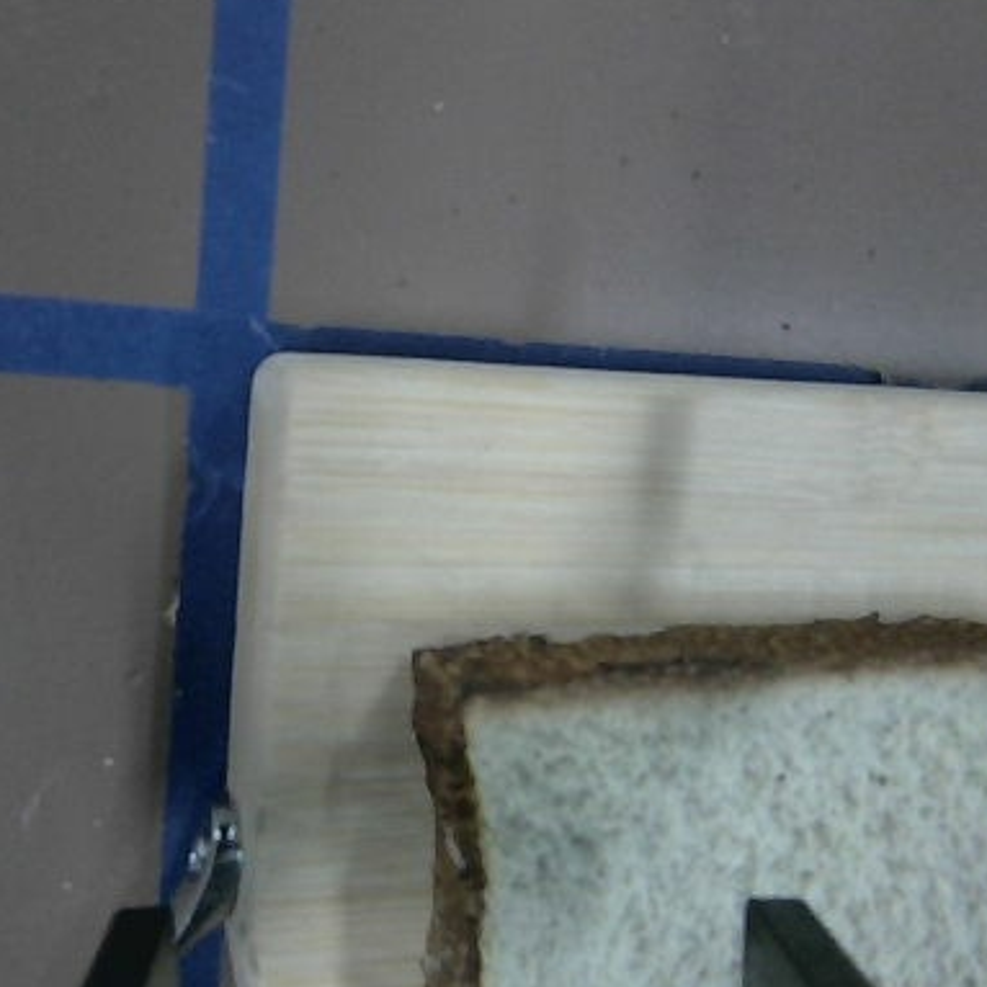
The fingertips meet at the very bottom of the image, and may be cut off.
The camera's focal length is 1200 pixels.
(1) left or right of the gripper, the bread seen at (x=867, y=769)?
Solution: right
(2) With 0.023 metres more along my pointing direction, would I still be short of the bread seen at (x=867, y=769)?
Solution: no
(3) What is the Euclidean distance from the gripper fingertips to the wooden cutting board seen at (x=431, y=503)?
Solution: approximately 0.060 metres
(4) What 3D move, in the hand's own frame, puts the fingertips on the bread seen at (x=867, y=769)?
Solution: right 0.059 metres, up 0.021 metres, forward 0.012 metres
